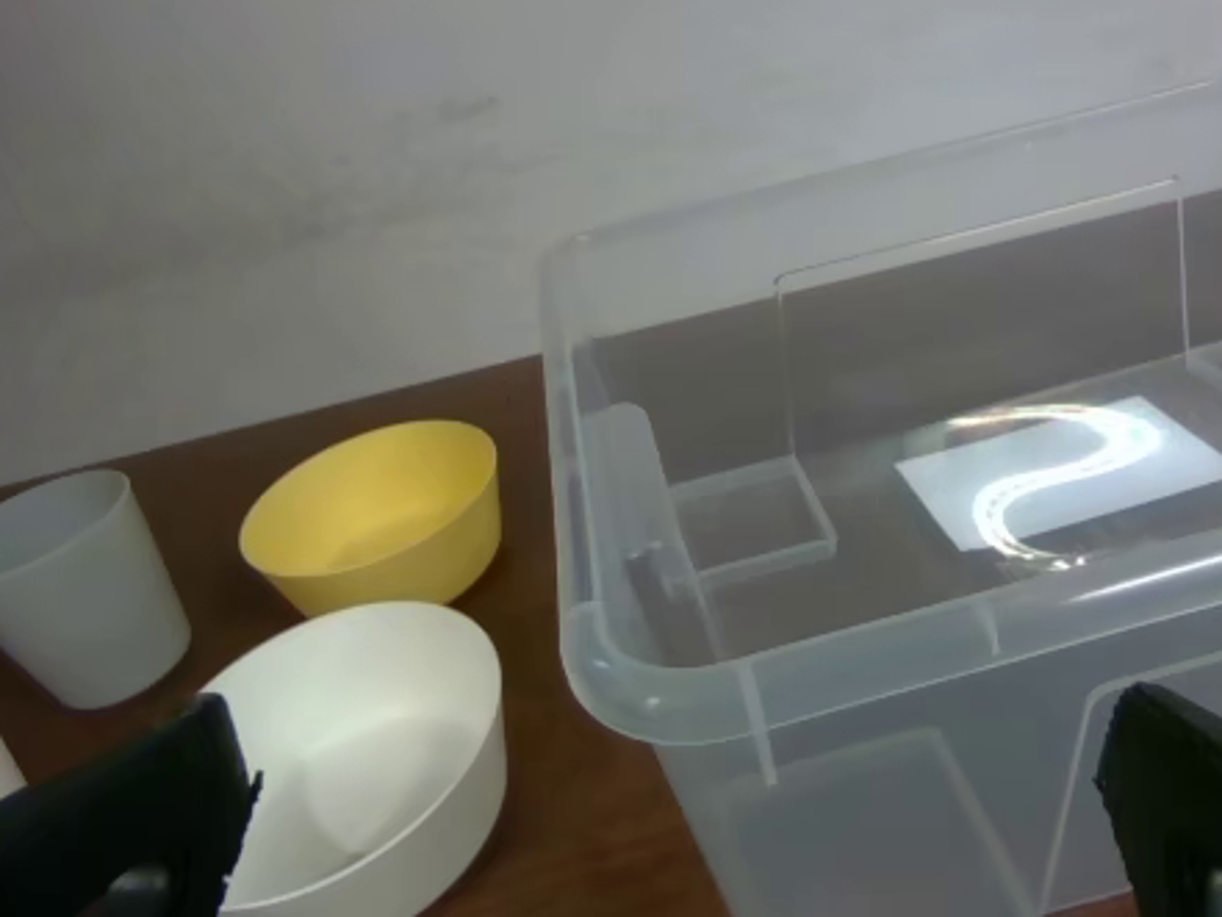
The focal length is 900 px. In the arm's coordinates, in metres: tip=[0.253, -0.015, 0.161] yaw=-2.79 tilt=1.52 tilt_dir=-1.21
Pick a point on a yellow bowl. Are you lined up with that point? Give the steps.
Yellow bowl: pixel (369, 527)
Going straight down, the gripper lands: below the picture
Gap right in the picture ≈ -0.190 m
Gap up in the picture ≈ 0.295 m
Picture right, in the arm's axes = (cos(yaw), sin(yaw)) = (cos(-2.79), sin(-2.79)) = (-0.939, -0.344)
Picture up, in the arm's axes = (-sin(yaw), cos(yaw)) = (0.344, -0.939)
Move = gap right × picture right + gap up × picture up = -0.190 × (-0.939, -0.344) + 0.295 × (0.344, -0.939) = (0.280, -0.212) m
New position = tip + move = (0.253, -0.015) + (0.280, -0.212) = (0.533, -0.227) m
Distance to move = √(0.280² + (-0.212)²) = 0.351 m
Lined up (within 0.02 m)? 0.351 ≥ 0.02, so no
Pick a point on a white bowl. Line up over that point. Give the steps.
White bowl: pixel (364, 696)
Going straight down, the gripper lands: below the picture
Gap right in the picture ≈ -0.154 m
Gap up in the picture ≈ 0.179 m
Picture right, in the arm's axes = (cos(yaw), sin(yaw)) = (cos(-2.79), sin(-2.79)) = (-0.939, -0.344)
Picture up, in the arm's axes = (-sin(yaw), cos(yaw)) = (0.344, -0.939)
Move = gap right × picture right + gap up × picture up = -0.154 × (-0.939, -0.344) + 0.179 × (0.344, -0.939) = (0.206, -0.115) m
New position = tip + move = (0.253, -0.015) + (0.206, -0.115) = (0.459, -0.130) m
Distance to move = √(0.206² + (-0.115)²) = 0.236 m
Already lined up (within 0.02 m)? 0.236 ≥ 0.02, so no
